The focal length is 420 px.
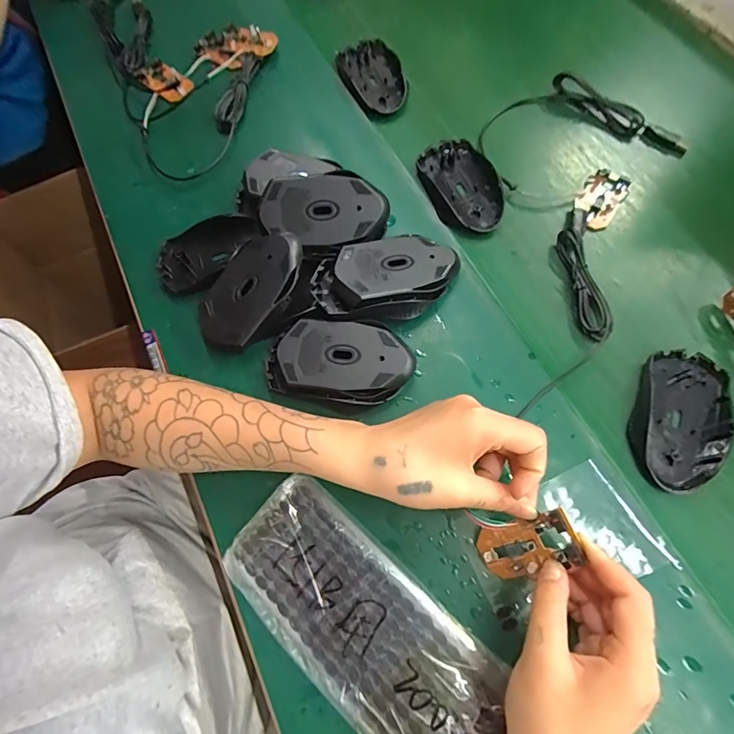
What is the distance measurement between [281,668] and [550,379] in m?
0.297

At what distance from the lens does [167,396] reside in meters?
0.298

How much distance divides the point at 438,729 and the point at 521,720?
64mm

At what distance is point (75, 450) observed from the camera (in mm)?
268

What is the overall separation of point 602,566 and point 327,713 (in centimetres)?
20.6

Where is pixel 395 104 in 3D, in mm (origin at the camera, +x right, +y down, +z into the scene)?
(32, -297, 476)

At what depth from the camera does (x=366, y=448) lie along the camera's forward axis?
0.268 meters

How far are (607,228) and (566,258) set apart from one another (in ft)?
0.196

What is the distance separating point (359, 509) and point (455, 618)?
100mm

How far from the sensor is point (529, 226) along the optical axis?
41.4cm

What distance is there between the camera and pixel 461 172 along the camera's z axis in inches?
17.10

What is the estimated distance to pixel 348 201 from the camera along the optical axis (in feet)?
1.212

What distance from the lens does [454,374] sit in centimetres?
35.9

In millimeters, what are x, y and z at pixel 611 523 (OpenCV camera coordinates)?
(173, 111, 298)

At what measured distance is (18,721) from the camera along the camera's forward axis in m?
0.164

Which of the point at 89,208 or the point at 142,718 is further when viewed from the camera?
the point at 89,208

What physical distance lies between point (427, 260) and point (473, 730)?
339 millimetres

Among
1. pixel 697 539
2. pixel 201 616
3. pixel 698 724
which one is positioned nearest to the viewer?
pixel 698 724

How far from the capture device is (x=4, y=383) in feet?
0.770

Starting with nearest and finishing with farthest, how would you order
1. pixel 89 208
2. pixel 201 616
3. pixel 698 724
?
pixel 698 724 < pixel 201 616 < pixel 89 208

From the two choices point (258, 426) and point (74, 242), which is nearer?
point (258, 426)

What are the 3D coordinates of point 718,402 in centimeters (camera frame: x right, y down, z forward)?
(28.3, 2.8, 33.9)

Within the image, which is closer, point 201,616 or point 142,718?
point 142,718
